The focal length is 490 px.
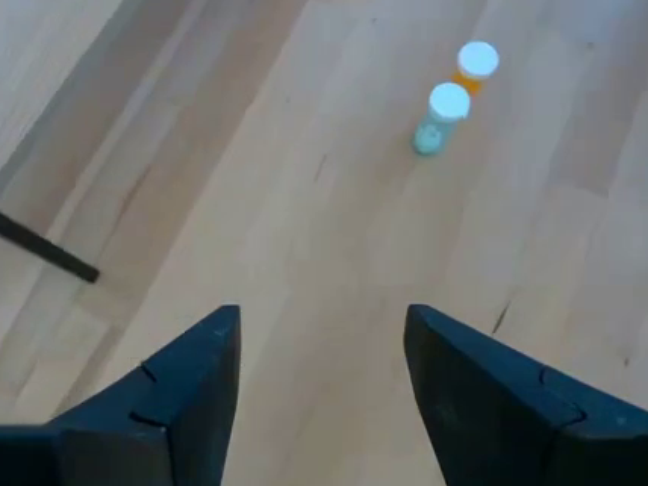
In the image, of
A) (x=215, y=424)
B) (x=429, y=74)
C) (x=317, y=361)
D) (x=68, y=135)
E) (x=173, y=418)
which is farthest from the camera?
(x=429, y=74)

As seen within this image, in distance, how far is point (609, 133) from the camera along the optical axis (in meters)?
0.412

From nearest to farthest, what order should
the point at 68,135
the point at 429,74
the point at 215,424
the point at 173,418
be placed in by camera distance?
1. the point at 173,418
2. the point at 215,424
3. the point at 68,135
4. the point at 429,74

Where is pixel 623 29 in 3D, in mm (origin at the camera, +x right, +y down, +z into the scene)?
(250, -180, 439)

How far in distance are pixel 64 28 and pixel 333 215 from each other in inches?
8.54

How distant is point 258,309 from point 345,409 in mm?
93

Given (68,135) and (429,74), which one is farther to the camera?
(429,74)

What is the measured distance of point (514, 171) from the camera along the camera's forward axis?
0.398 metres

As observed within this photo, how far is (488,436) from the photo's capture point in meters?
0.070

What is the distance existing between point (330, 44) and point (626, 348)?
1.062 feet

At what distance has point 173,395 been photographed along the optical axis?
0.211ft

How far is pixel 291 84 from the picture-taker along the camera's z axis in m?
0.406

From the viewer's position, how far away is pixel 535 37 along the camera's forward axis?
0.433 m

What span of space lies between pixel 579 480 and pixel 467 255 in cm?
33.4

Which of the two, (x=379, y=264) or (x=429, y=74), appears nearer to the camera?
(x=379, y=264)

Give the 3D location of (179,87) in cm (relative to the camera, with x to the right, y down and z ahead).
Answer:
(-12.1, -13.0, 39.9)

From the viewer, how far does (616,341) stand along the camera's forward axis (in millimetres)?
368

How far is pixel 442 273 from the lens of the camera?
1.220 feet

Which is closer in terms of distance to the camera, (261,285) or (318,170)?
(261,285)

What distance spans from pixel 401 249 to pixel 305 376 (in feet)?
0.387

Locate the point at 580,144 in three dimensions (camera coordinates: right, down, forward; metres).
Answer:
(0.201, -0.078, 0.408)

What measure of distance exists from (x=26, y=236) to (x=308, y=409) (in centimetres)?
21.1

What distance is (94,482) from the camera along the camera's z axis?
39mm
